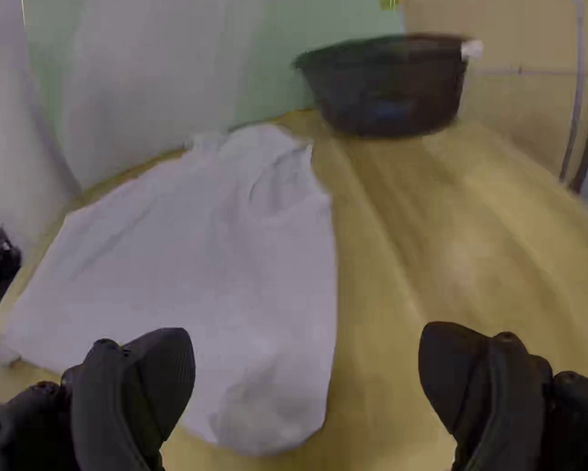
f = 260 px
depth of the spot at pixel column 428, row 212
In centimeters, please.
27.9 cm.
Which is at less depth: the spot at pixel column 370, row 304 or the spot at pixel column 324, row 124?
The spot at pixel column 370, row 304.
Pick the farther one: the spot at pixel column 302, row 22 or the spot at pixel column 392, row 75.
The spot at pixel column 302, row 22.
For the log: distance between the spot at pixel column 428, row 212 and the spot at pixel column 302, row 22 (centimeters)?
58.2 cm.
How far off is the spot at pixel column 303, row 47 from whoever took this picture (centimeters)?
55.3 cm.
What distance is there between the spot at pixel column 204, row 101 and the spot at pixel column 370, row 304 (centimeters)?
65.3 cm.
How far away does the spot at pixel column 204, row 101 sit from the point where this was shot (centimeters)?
61.4 cm.
